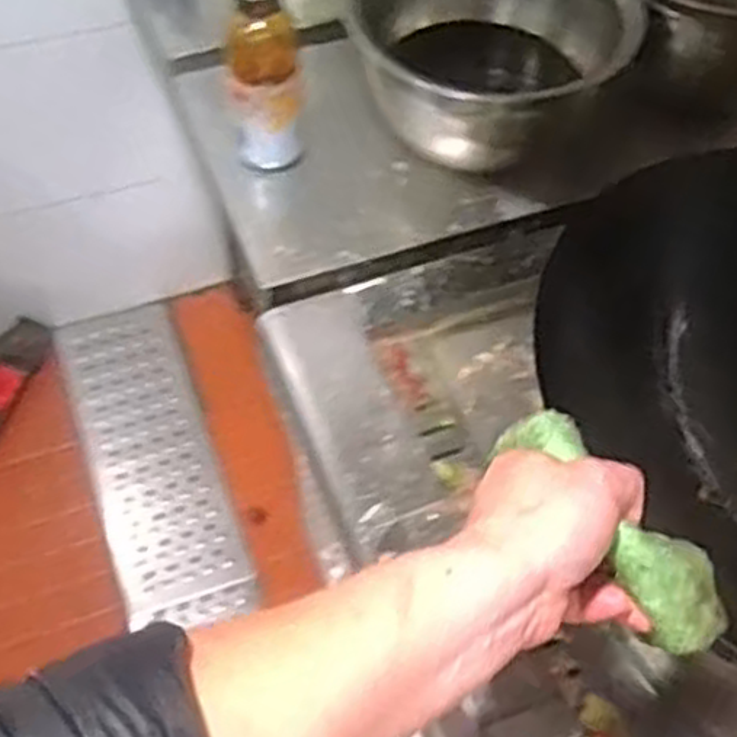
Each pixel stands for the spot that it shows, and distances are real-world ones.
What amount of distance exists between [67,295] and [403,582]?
1.561 metres

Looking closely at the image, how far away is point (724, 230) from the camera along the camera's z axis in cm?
67.5

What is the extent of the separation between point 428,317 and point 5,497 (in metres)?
1.019

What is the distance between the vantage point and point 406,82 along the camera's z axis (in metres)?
0.938

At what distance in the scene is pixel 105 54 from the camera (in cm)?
160.9

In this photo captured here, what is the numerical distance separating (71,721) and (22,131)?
1.439 meters

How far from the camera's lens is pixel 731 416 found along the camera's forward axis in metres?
0.727

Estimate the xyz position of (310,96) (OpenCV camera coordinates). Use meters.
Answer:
(-0.057, -0.269, 0.999)

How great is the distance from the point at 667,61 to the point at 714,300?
16.91 inches

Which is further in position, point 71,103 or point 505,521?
point 71,103

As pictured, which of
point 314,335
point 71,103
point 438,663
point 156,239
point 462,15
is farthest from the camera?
point 156,239

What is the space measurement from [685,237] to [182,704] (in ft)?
1.465

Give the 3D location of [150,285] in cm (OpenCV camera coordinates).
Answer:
(-40.5, -15.6, 190.9)

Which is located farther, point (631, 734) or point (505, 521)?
point (631, 734)

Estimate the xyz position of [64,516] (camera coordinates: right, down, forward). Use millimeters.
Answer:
(-485, 235, 1659)

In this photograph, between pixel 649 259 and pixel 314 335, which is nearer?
pixel 649 259

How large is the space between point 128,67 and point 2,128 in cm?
22.0

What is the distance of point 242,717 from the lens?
0.362 m

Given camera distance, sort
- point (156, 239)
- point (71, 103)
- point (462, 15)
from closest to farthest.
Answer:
1. point (462, 15)
2. point (71, 103)
3. point (156, 239)

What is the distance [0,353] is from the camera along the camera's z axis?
5.649 ft

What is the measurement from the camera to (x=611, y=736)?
714mm

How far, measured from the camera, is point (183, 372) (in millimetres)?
1880

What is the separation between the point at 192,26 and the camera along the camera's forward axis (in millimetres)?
1255
